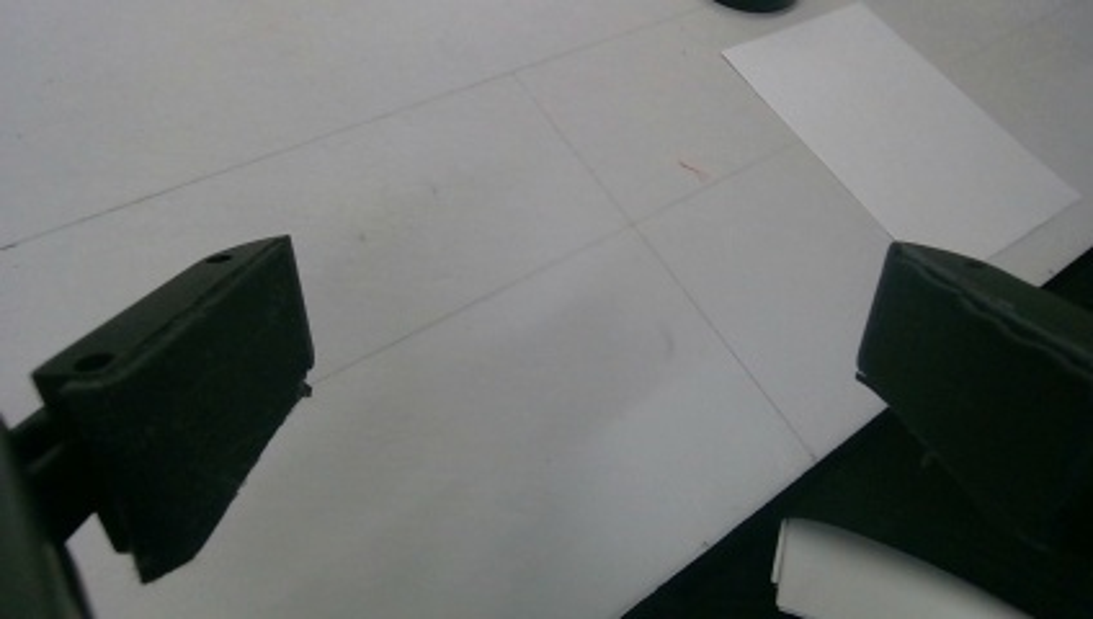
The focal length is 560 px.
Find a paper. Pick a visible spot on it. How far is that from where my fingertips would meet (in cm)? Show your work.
Where the fingertips would meet: pixel (571, 285), depth ~ 10.8 cm
Paper: pixel (949, 184), depth ~ 25.4 cm
Forward = object depth - fingertip depth = 25.4 - 10.8 = 14.6 cm
Right of the fingertips ~ 18.0 cm
Down from the fingertips ~ -5.3 cm
Distance = sqrt(forward**2 + right**2 + down**2) = sqrt(14.6**2 + 18.0**2 + (-5.3)**2) = 23.8 cm
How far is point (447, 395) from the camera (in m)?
0.18
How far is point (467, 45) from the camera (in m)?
0.25
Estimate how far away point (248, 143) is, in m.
0.21
